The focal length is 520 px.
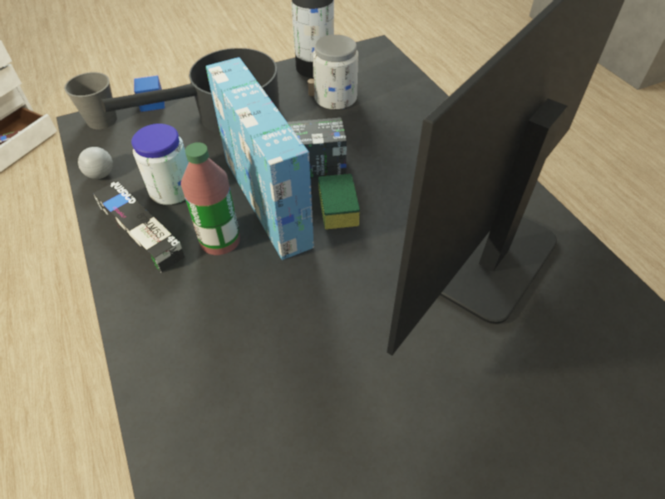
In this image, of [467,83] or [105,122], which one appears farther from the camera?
[105,122]

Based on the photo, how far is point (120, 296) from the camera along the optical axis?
78.1 cm

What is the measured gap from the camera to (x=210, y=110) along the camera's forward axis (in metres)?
0.984

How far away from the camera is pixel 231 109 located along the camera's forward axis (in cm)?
76.0

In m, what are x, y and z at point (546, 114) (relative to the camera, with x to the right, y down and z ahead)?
(0.250, -0.158, 0.602)

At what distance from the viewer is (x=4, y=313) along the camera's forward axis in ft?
5.334

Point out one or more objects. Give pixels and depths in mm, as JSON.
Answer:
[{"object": "jar", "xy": [335, 71], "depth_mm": 1002}, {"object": "bottle", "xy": [209, 202], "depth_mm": 740}, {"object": "cup", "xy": [92, 101], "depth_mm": 981}, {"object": "box", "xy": [263, 156], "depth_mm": 681}]

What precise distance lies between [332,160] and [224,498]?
563 mm

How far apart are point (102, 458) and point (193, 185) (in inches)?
38.26

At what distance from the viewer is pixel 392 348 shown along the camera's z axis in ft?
2.008

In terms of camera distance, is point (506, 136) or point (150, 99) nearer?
point (506, 136)

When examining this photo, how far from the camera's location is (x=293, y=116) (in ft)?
3.483

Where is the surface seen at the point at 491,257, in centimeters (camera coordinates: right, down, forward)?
(24.0, 1.2, 77.6)

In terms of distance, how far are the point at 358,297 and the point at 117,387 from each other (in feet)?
1.169

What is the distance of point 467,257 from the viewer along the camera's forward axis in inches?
27.96

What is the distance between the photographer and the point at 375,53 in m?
1.215

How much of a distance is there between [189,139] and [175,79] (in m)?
1.621

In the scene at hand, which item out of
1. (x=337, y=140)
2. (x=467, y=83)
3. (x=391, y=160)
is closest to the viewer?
(x=467, y=83)
